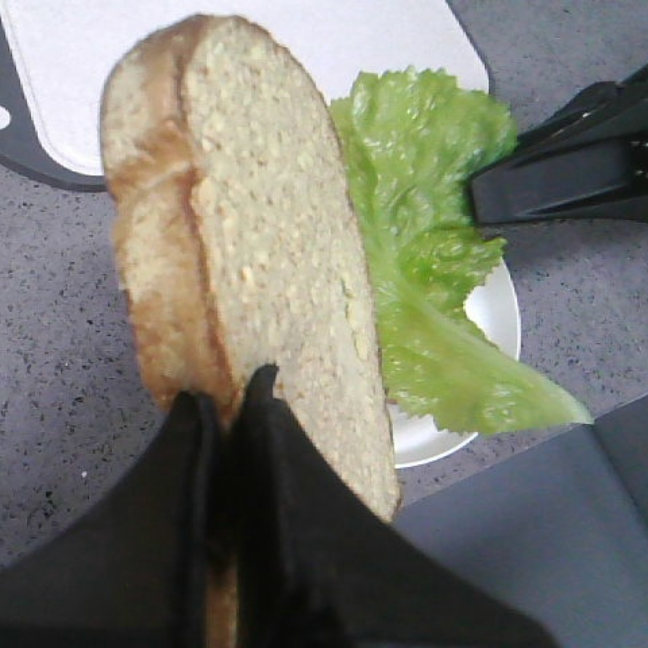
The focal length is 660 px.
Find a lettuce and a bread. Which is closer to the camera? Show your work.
Lettuce: pixel (415, 131), depth ~ 28.3 cm
Bread: pixel (240, 257), depth ~ 12.8 cm
Compare the depths: 12.8 < 28.3
Closer: bread
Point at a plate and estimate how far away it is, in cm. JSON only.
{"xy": [493, 304], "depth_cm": 36.5}
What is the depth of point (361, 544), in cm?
7.4
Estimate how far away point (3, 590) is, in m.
0.060
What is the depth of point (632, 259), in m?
0.426
